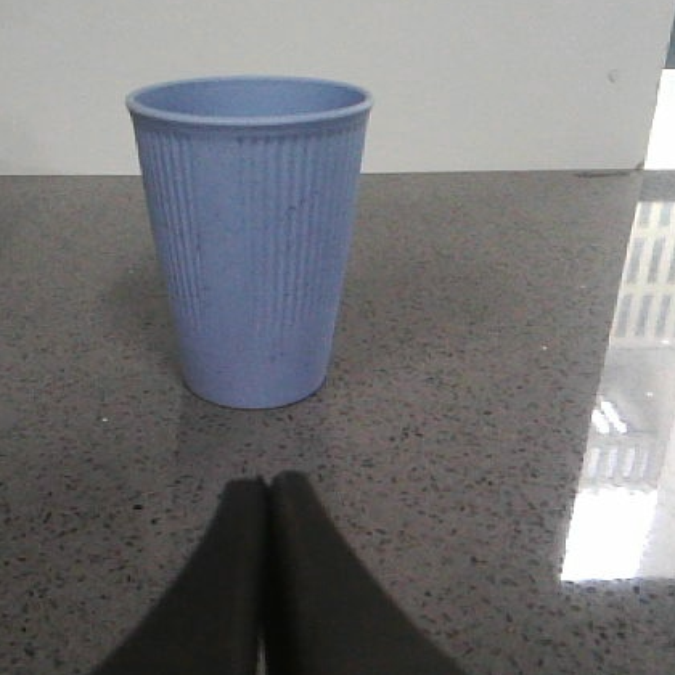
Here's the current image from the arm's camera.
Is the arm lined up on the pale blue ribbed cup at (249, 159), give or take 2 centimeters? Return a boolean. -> False
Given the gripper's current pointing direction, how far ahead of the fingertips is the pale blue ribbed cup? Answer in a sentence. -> Along the gripper's pointing direction, the pale blue ribbed cup lies ahead of the fingertips by 13 centimeters.
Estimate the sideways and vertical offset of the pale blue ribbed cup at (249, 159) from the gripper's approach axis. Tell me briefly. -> Shift 1 centimeter to the left and 3 centimeters up.
